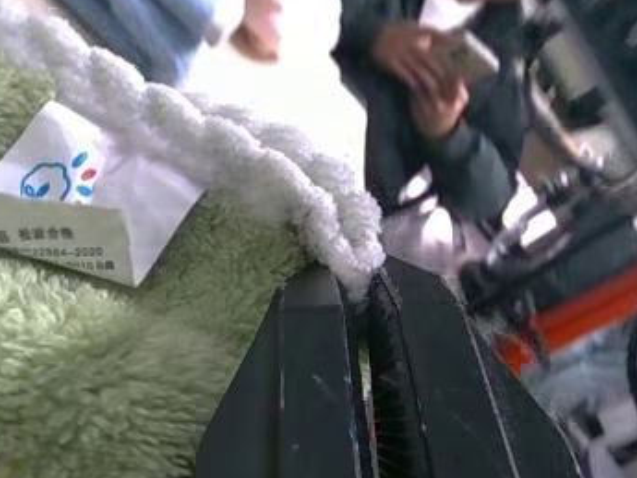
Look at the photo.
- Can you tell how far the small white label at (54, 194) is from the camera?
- Looks like 11.0 centimetres.
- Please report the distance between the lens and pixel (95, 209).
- 10.5 centimetres from the camera.
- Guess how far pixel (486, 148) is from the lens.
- It's roughly 117.0 centimetres from the lens.
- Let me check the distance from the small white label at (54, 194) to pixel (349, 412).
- That's roughly 6.5 centimetres.
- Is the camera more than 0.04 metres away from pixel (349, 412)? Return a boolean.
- True
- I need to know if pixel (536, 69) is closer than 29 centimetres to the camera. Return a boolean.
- True
